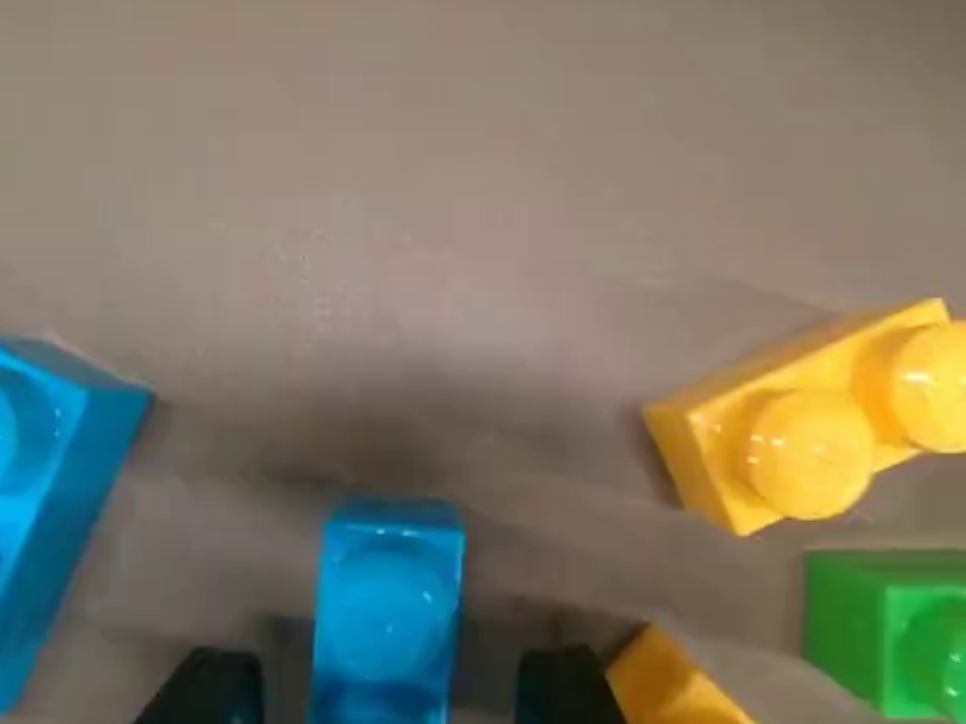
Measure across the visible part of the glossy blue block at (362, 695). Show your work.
Physical size ≈ 2.7 cm
Edges: (309, 691), (447, 702)
Size in the image = √((447 - 309)² + (702 - 691)²) = 138 px
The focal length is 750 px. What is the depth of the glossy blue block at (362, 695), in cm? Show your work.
Distance from the camera = focal length · physical size / size in the image = 750 · 2.7 / 138 = 14.7 cm
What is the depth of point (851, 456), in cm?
14.4
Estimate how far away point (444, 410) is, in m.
0.197
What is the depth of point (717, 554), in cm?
20.2
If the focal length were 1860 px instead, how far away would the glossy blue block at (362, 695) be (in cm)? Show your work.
Distance from the camera = focal length · physical size / size in the image = 1860 · 2.7 / 138 = 36.4 cm
